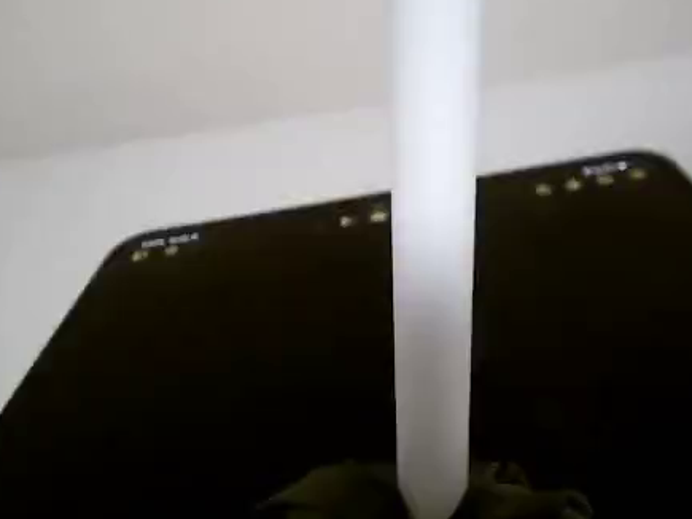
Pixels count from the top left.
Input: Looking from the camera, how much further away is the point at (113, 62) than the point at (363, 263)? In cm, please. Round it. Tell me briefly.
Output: Depth difference is 14 centimeters.
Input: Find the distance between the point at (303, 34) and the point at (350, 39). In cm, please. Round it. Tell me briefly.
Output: I get 3 centimeters.
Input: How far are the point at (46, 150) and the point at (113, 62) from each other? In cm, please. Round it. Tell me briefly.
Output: Estimated: 8 centimeters.
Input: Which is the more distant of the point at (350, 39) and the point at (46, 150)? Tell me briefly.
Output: Farther: the point at (46, 150)
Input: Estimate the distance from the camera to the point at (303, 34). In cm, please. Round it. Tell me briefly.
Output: 31 centimeters or so.
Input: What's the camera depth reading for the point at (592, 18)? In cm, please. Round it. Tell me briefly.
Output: It's roughly 30 centimeters from the lens.
